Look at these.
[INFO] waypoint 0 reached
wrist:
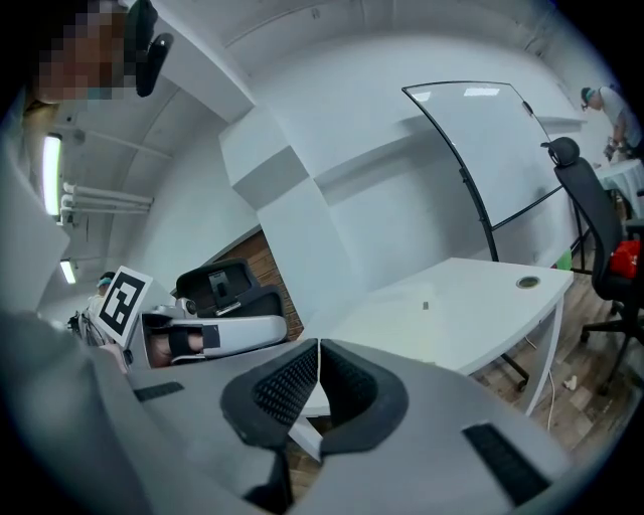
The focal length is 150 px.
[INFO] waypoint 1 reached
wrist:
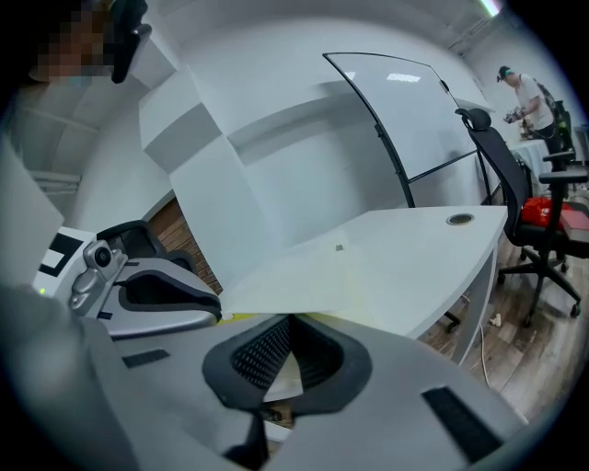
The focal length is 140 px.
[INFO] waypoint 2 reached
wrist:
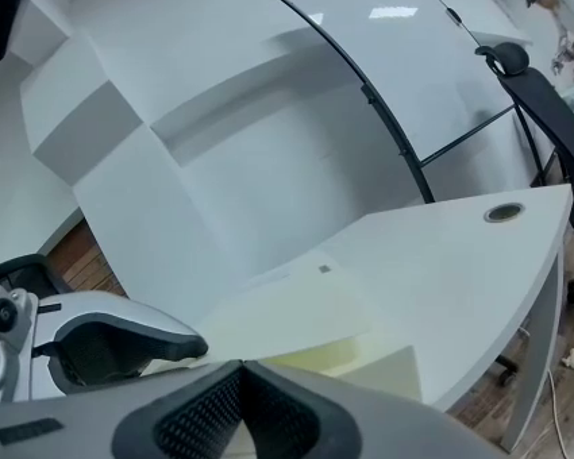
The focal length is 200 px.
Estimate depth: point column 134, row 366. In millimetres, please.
Close to 97 mm.

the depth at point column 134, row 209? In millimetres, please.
Looks like 589 mm.

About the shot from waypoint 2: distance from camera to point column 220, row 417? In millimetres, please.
Somewhere near 66 mm.

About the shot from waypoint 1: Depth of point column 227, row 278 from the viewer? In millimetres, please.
Depth: 700 mm.

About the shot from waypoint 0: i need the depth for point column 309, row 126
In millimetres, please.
Looks like 781 mm.

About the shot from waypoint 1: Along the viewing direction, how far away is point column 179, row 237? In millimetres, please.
About 813 mm.

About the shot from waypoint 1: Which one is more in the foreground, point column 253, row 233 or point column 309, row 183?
Point column 253, row 233 is nearer.

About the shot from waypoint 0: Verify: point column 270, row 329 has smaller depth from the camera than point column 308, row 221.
yes

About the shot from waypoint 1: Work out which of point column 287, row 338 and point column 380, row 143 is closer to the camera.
It's point column 287, row 338.

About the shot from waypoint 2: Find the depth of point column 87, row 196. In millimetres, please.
It's 550 mm away.

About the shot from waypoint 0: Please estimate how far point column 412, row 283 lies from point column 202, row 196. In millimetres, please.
That's roughly 1629 mm.

